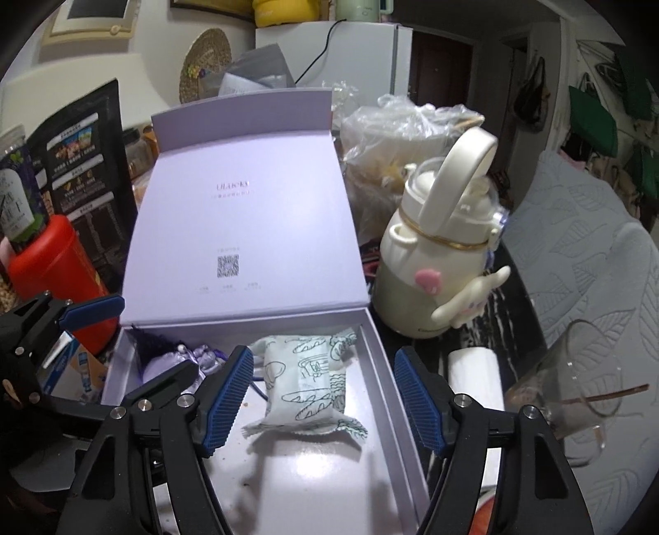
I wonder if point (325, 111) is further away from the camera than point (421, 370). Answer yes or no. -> Yes
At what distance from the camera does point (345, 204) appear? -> About 23.0 cm
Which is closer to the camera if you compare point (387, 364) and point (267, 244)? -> Point (387, 364)
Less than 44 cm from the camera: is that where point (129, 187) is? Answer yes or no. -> Yes
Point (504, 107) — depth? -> About 167.2 cm
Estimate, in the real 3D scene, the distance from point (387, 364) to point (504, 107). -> About 304.0 cm
